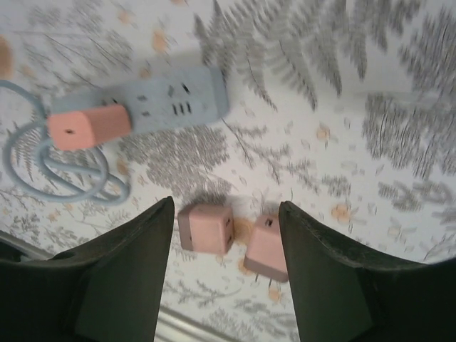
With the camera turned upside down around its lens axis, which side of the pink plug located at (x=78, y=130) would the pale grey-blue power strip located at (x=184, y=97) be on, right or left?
Left.

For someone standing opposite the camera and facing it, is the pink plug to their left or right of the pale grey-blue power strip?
Right.

